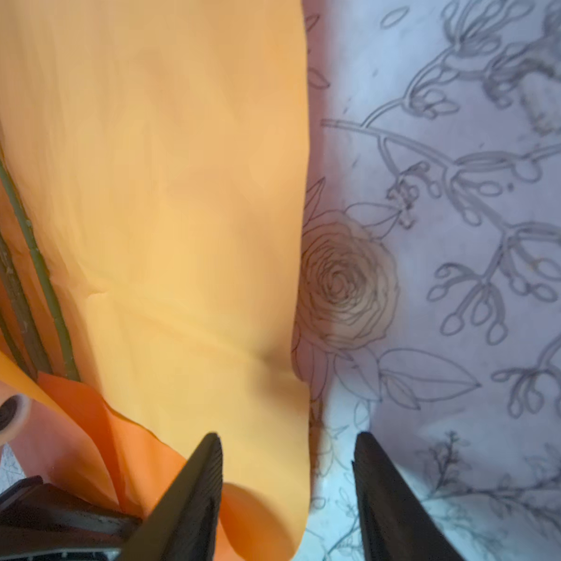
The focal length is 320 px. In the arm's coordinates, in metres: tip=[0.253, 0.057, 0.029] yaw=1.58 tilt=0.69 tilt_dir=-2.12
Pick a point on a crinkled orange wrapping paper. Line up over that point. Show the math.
Crinkled orange wrapping paper: at (148, 100)
Spot straight below the gripper: (313, 423)
Offset right in the image ≈ -0.062 m
Offset up in the image ≈ 0.107 m
Image right, in the arm's axes = (cos(yaw), sin(yaw)) = (cos(1.58), sin(1.58)) = (-0.009, 1.000)
Image up, in the arm's axes = (-sin(yaw), cos(yaw)) = (-1.000, -0.009)
Move = offset right × image right + offset up × image up = -0.062 × (-0.009, 1.000) + 0.107 × (-1.000, -0.009) = (-0.106, -0.063) m
Goal = tip + move = (0.253, 0.057) + (-0.106, -0.063) = (0.147, -0.006) m
Distance to move = √((-0.106)² + (-0.063)²) = 0.123 m
Lined up already (within 0.02 m)? 0.123 ≥ 0.02, so no
